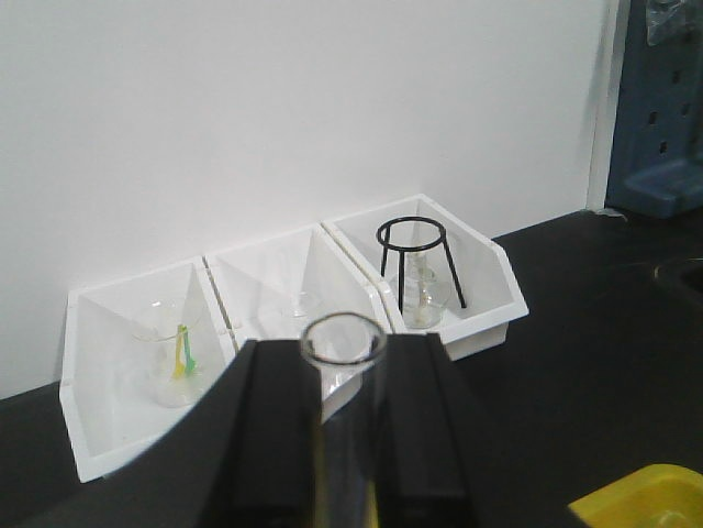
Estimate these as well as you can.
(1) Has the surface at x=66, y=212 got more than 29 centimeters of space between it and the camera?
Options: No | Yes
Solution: Yes
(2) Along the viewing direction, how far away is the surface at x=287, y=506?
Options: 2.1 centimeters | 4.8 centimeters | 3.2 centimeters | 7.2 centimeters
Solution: 7.2 centimeters
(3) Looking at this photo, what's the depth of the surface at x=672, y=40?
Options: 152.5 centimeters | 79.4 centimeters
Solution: 79.4 centimeters
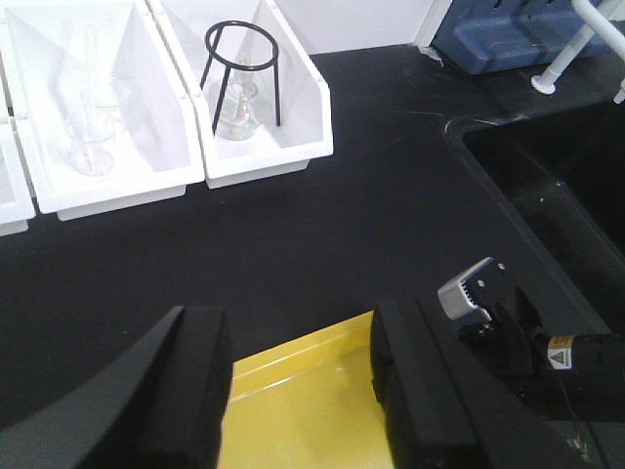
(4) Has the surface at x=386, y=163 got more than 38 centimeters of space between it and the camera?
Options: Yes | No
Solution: Yes
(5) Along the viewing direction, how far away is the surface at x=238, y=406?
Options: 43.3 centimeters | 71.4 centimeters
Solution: 43.3 centimeters
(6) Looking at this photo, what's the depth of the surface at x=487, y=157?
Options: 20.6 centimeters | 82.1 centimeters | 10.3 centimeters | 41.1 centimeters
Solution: 82.1 centimeters
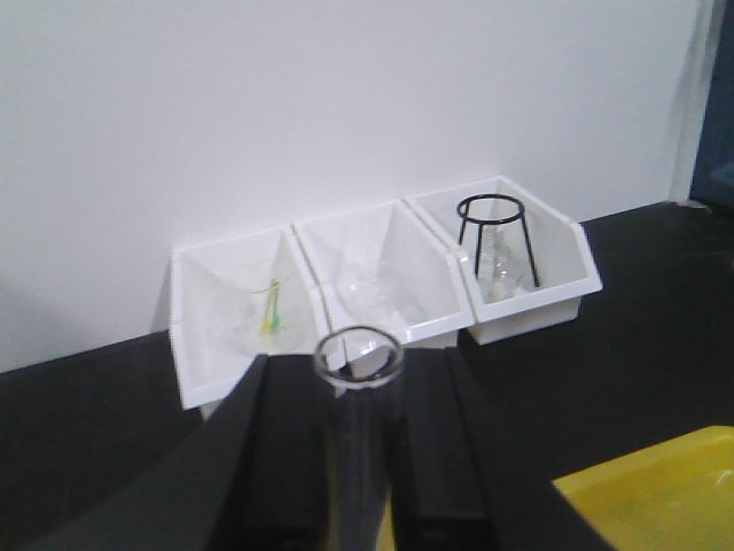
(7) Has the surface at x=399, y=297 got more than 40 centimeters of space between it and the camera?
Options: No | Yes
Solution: Yes
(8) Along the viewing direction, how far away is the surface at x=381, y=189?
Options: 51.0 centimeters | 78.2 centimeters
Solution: 78.2 centimeters
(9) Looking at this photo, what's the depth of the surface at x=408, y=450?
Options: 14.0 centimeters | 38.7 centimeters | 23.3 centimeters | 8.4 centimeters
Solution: 8.4 centimeters
